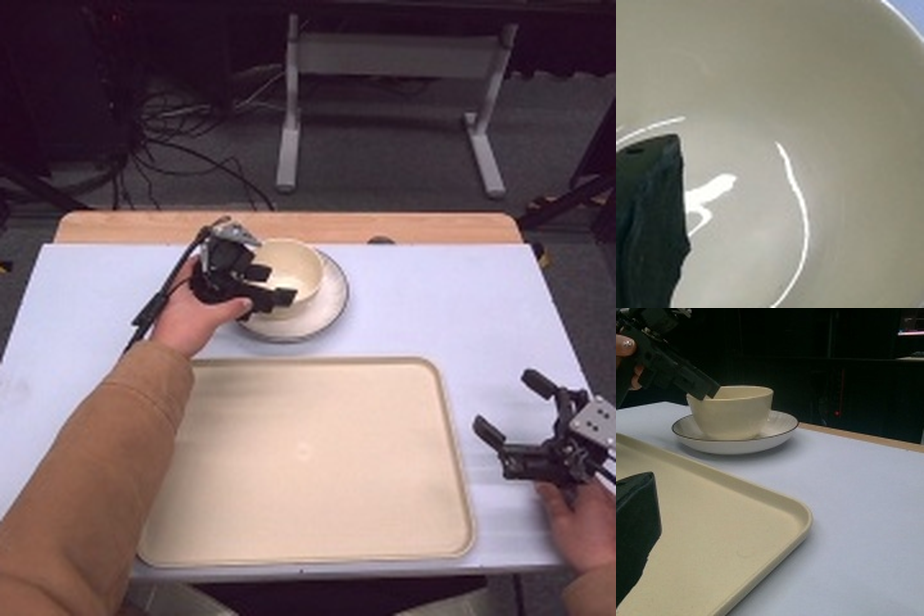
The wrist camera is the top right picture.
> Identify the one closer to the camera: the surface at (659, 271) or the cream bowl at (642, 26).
the surface at (659, 271)
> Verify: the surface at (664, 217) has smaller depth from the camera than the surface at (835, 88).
yes
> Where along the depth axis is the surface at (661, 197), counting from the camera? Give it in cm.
9cm
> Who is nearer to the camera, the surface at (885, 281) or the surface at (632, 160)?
the surface at (632, 160)
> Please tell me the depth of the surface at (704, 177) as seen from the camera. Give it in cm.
18cm
